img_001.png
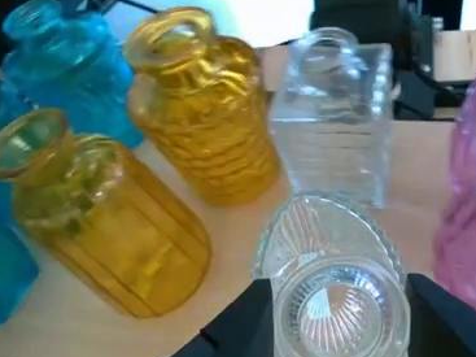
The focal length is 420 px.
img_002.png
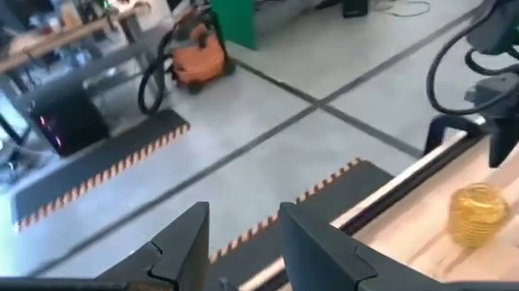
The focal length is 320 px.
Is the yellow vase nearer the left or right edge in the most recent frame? right
